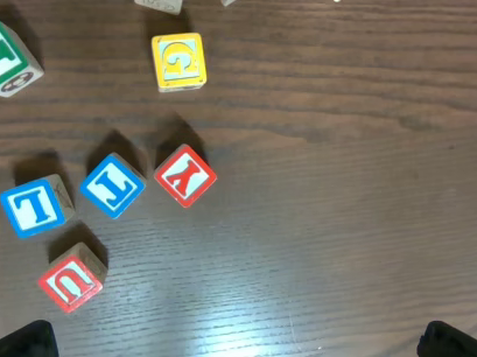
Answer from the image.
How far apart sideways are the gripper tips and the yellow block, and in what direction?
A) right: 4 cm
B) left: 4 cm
B
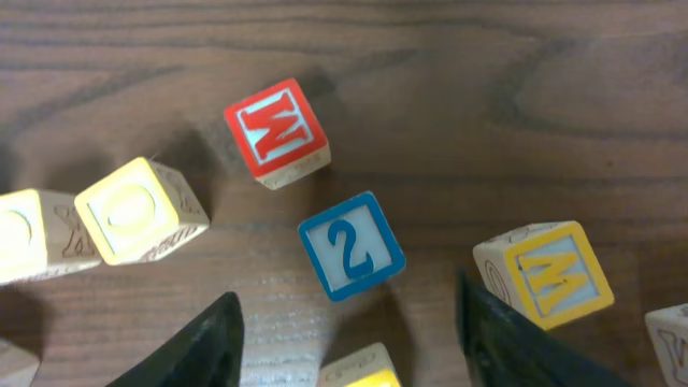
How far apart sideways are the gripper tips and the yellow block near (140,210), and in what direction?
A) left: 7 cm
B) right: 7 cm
A
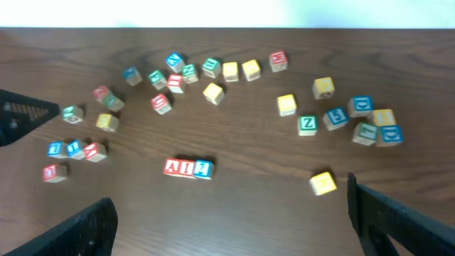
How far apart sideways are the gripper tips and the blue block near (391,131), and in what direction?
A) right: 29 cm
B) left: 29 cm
A
